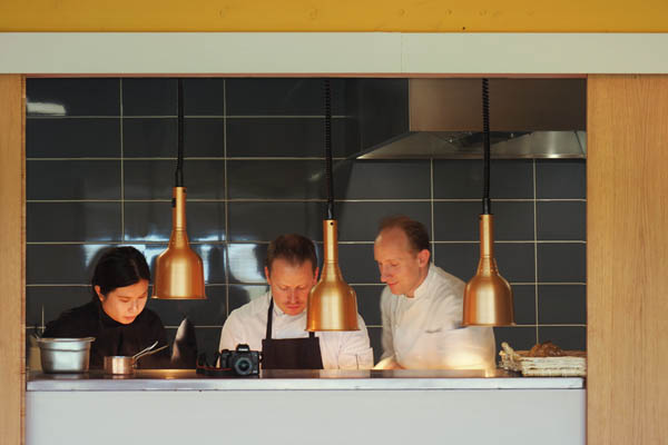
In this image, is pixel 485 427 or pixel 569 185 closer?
pixel 485 427

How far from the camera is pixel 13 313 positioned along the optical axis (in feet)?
16.7

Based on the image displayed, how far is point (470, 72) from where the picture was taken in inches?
200

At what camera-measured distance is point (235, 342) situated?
9.05 metres

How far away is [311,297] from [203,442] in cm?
61

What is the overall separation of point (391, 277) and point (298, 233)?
139 cm

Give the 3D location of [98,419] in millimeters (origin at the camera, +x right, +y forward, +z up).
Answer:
(-746, 5289, -626)

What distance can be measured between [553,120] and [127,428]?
264 centimetres

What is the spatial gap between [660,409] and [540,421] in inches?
15.4

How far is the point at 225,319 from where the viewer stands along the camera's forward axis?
1021 cm

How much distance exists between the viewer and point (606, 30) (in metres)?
5.11

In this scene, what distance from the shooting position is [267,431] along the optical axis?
5.30 meters

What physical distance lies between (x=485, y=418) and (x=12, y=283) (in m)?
1.54

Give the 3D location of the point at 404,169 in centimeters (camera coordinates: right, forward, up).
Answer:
(43, 1023, 32)

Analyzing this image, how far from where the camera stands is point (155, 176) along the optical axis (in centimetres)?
1014

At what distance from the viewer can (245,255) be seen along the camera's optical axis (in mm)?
10195

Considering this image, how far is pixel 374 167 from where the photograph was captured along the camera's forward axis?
1021cm

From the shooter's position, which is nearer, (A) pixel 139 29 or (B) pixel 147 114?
(A) pixel 139 29

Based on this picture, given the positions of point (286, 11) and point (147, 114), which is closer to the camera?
point (286, 11)

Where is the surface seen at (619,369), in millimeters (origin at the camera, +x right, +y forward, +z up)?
(885, 5172, -457)

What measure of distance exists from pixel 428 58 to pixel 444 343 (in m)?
3.32
